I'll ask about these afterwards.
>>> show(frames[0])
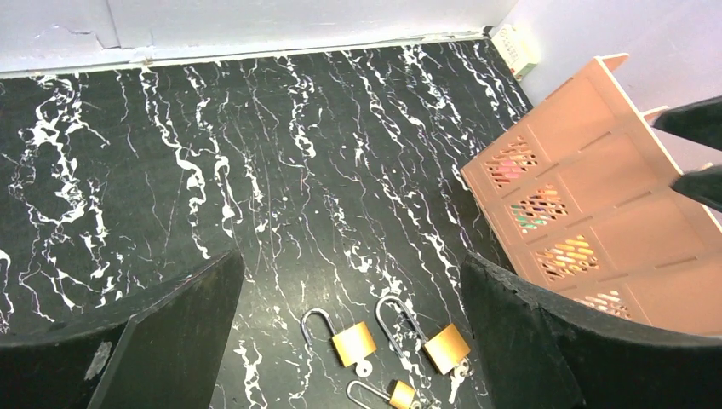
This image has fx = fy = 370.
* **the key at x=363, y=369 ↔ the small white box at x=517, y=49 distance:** 744 millimeters
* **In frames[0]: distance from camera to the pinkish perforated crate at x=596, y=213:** 467 millimeters
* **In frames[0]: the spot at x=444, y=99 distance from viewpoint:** 719 millimeters
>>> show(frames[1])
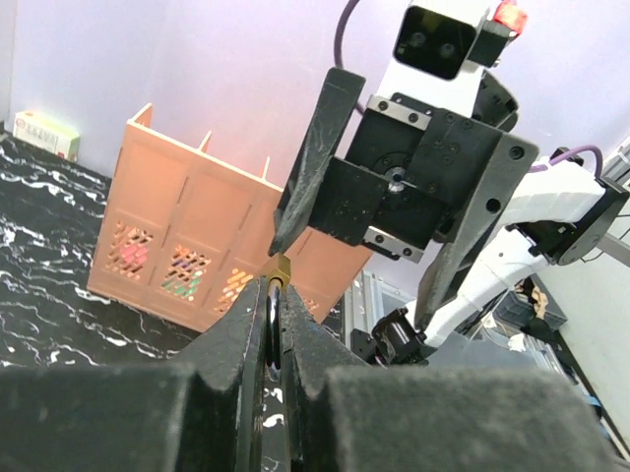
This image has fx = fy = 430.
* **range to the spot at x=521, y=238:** 571 millimeters
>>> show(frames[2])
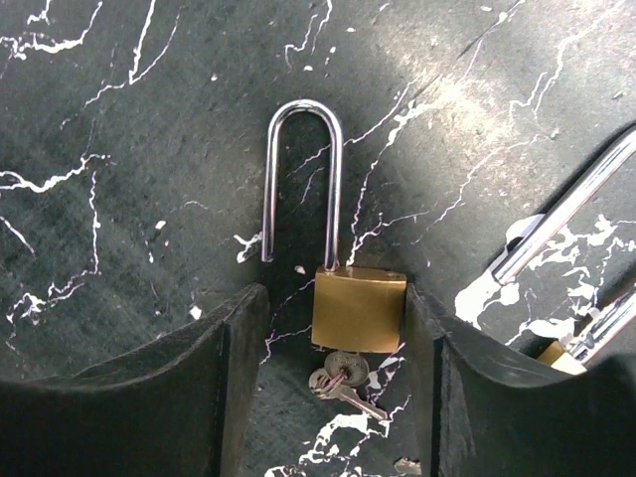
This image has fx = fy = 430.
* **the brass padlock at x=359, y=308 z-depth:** 140 millimeters
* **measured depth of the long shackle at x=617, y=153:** 126 millimeters
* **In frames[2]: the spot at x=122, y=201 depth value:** 153 millimeters
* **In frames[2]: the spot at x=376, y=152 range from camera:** 138 millimeters
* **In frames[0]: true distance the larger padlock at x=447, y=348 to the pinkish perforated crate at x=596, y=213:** 261 millimeters
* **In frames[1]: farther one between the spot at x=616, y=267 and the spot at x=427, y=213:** the spot at x=616, y=267
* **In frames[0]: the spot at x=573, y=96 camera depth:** 451 millimeters
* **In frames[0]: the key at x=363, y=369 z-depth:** 466 millimeters
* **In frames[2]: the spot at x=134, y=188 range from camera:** 151 millimeters
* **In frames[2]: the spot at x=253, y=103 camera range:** 138 millimeters
